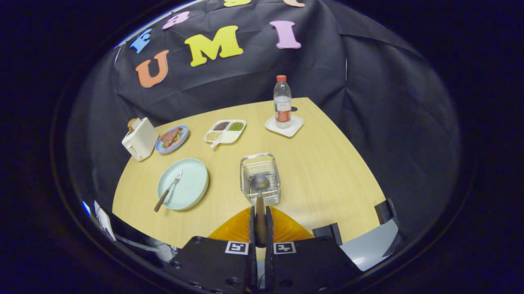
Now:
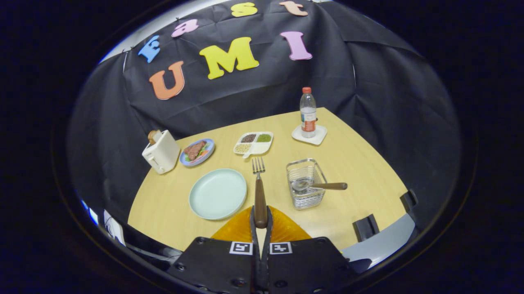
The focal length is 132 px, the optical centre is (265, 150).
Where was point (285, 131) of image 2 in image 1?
[260, 120]
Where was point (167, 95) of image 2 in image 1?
[150, 83]
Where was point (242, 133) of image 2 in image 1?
[217, 120]
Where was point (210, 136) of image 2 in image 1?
[187, 123]
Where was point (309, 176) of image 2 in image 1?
[270, 171]
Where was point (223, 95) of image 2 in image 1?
[204, 82]
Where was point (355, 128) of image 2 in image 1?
[340, 122]
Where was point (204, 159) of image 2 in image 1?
[177, 147]
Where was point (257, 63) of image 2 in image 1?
[241, 51]
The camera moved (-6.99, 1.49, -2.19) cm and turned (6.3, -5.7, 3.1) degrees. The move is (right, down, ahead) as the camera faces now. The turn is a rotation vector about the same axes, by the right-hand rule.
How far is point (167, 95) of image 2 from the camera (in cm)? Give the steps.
In image 1: (150, 83)
Lens distortion: too large to triangulate
Depth ~ 69.2 cm
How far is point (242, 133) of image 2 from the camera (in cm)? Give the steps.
In image 1: (217, 120)
Lens distortion: too large to triangulate
Depth ~ 70.3 cm
